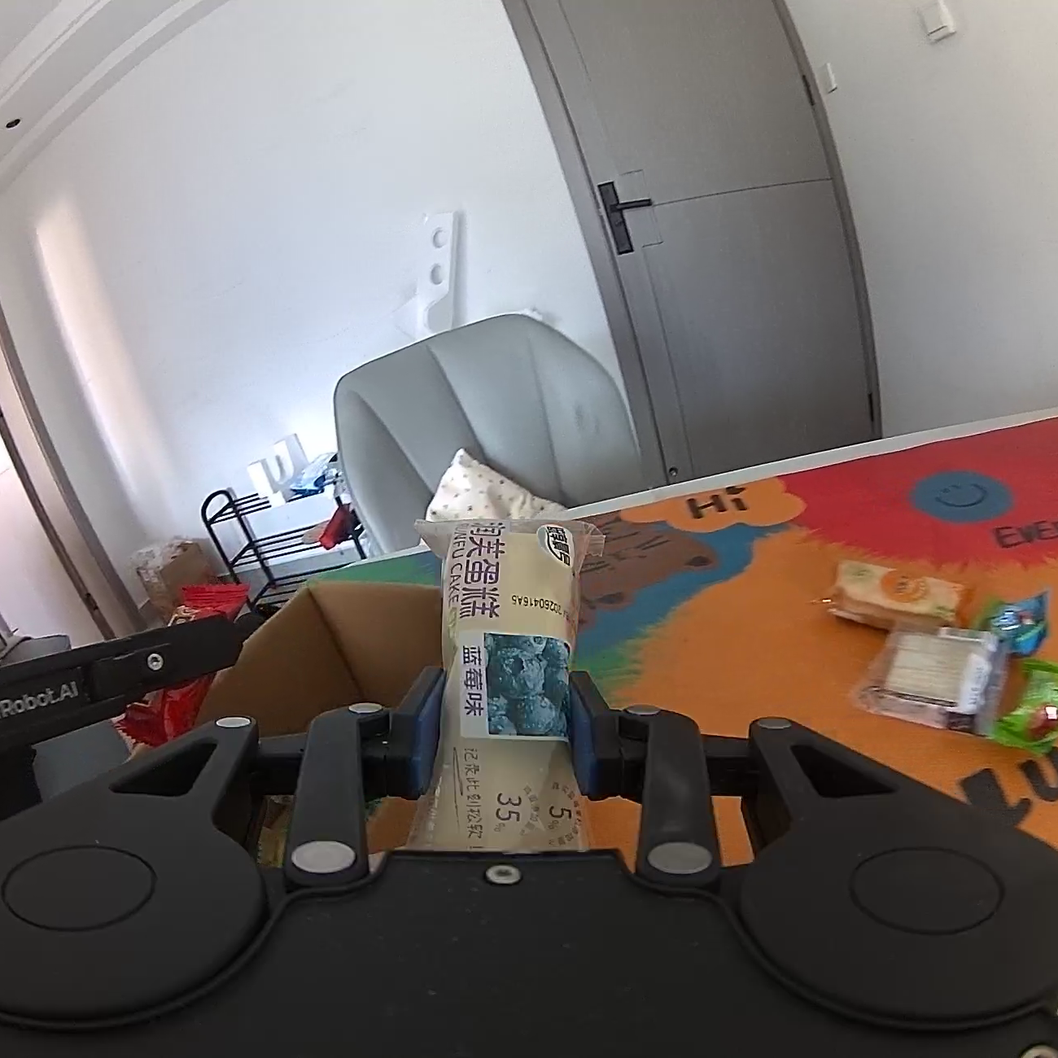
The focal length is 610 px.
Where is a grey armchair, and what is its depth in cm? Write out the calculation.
Position in the image: (506, 391)
Edge pixels: (341, 458), (619, 391)
Apparent size = sqrt((619 - 341)**2 + (458 - 391)**2) = 286 px
Real size ~ 44.7 cm
Depth = focal length * real size / apparent size = 610 * 44.7 / 286 = 95.3 cm
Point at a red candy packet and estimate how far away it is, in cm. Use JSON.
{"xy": [153, 721], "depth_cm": 17.1}
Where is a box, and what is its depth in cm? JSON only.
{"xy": [167, 567], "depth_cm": 226.9}
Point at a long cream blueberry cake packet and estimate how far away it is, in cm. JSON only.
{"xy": [501, 791], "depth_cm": 11.2}
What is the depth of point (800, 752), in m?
0.080
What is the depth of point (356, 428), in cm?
87.7
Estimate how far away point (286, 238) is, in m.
1.807
